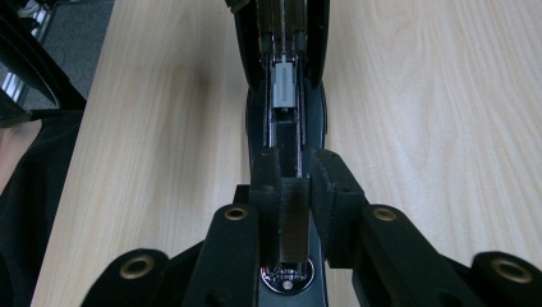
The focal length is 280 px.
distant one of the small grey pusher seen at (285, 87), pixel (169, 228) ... Pixel (169, 228).
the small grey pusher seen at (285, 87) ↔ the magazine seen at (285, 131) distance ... 2.5 cm.
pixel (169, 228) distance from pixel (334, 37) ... 18.3 cm.
